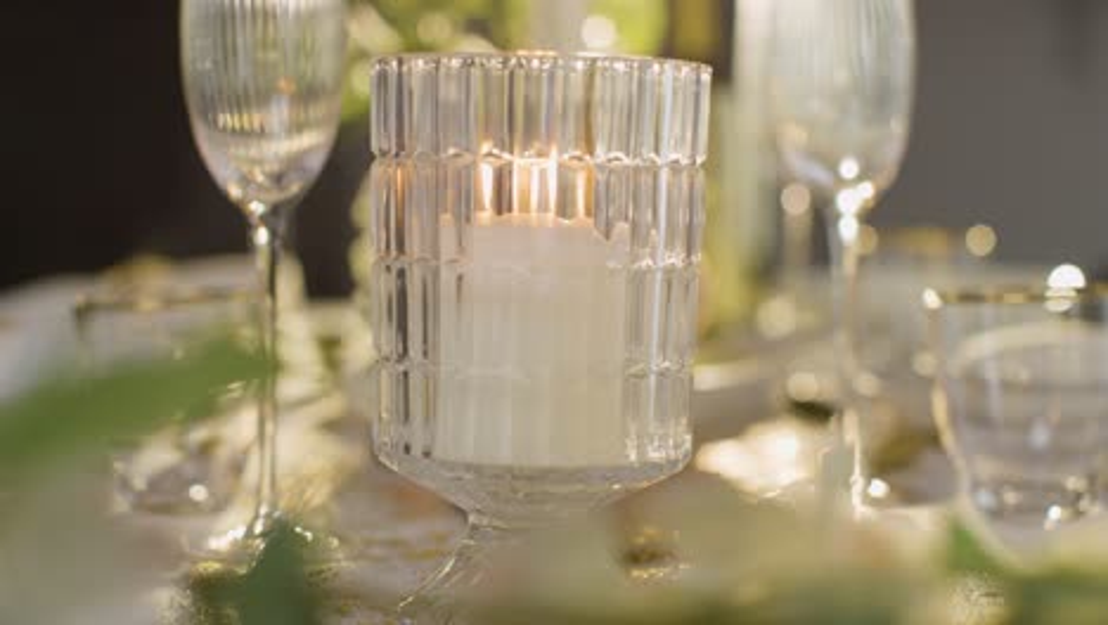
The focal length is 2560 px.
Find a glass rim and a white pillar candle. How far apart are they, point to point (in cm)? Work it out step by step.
Glass rim: at (540, 58), depth ≈ 68.6 cm
White pillar candle: at (531, 344), depth ≈ 69.0 cm
Difference in the image plane ≈ 7.7 cm
Depth difference = 69.0 - 68.6 = 0.4 cm
Straight-line distance = √(difference in the image plane² + depth difference²) = √(7.7² + 0.4²) = 7.7 cm
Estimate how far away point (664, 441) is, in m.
0.707
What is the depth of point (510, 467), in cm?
68.3
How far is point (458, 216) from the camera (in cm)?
69.9
